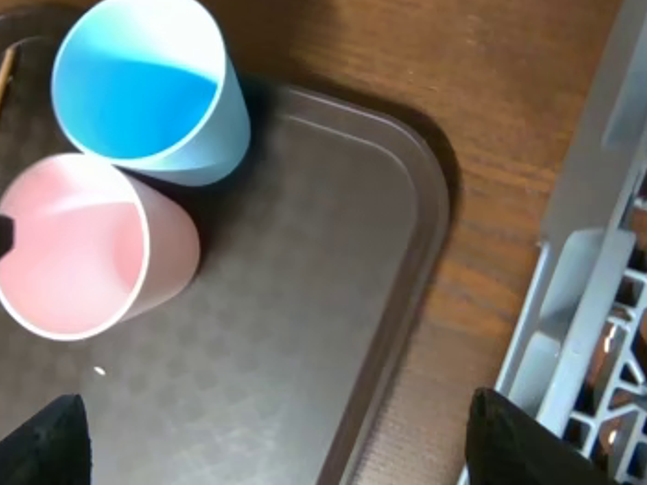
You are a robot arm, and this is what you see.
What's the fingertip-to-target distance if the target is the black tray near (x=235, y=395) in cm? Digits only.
22.6

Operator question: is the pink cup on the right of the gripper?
no

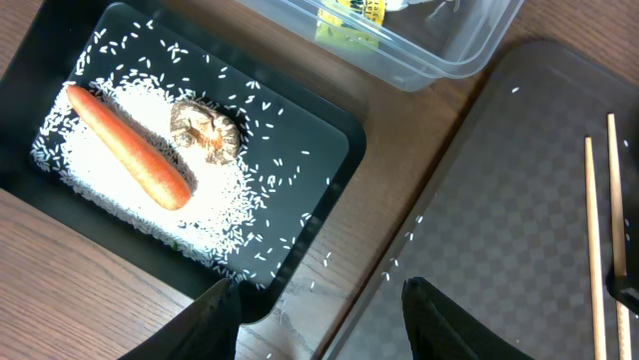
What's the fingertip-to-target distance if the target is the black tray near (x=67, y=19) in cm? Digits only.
31.7

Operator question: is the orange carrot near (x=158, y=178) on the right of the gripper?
no

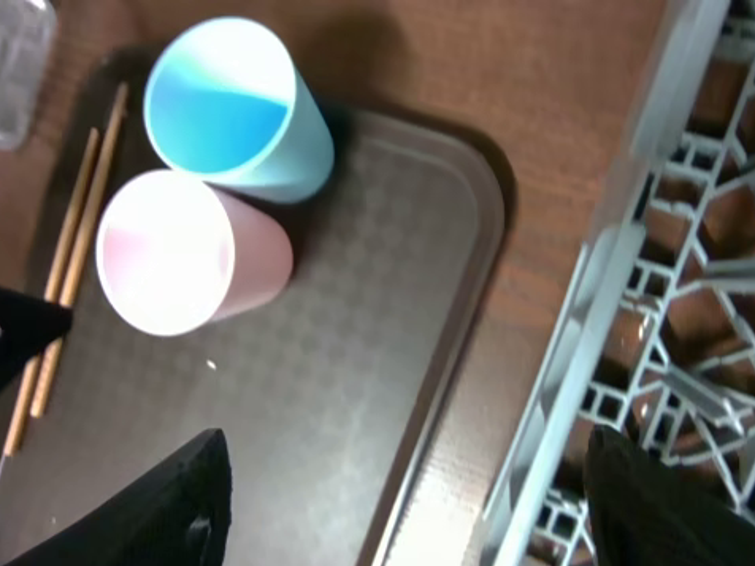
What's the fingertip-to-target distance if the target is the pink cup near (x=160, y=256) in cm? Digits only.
20.8

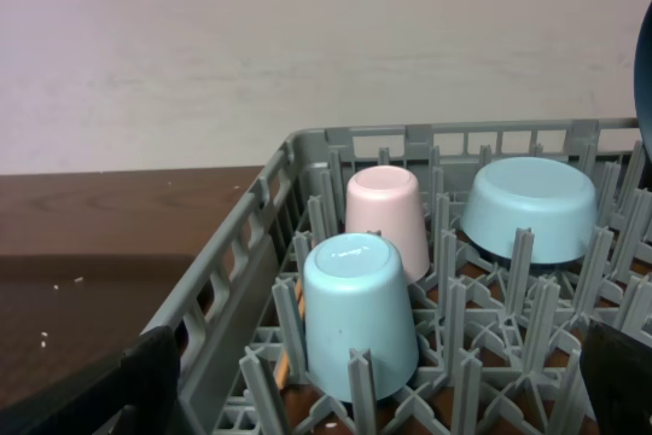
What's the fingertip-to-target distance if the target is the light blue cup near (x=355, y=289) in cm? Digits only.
11.3

